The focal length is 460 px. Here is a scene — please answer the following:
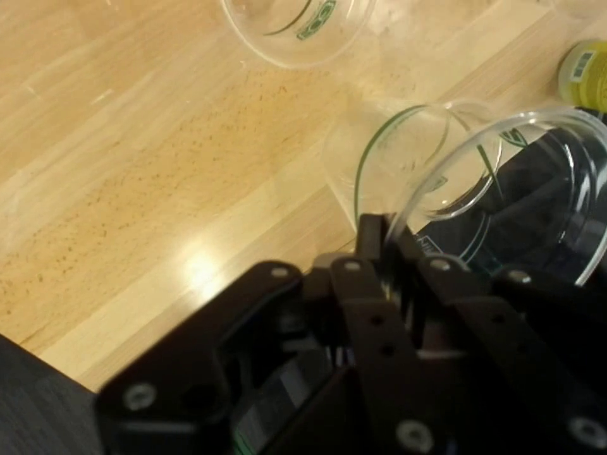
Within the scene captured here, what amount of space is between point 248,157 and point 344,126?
0.307 ft

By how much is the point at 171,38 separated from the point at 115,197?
130 millimetres

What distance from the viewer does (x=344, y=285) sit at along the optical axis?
116 millimetres

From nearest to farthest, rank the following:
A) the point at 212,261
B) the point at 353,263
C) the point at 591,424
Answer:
the point at 591,424 < the point at 353,263 < the point at 212,261

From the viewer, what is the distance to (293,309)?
116mm

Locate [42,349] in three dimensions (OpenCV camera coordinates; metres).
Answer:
(-0.228, 0.106, 0.406)

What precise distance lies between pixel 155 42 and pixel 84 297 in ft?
0.721

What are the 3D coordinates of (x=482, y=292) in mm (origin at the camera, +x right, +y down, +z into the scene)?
(43, 16, 112)

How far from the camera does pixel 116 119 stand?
34.8 centimetres

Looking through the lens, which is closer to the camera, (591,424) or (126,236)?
(591,424)

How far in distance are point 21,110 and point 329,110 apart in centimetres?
23.6

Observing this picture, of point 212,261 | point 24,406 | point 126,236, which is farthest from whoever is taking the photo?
point 24,406

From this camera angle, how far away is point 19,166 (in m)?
0.337

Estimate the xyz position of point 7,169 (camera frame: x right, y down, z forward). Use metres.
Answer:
(-0.212, -0.042, 0.335)

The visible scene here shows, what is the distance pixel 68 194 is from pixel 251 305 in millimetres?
305

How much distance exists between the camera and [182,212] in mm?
399

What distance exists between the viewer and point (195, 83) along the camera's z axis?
358 millimetres

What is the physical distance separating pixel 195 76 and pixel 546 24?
35.2 cm

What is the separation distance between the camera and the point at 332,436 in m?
0.075

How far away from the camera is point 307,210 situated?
17.55 inches

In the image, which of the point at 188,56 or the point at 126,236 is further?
the point at 126,236

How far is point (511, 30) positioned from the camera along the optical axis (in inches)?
17.63
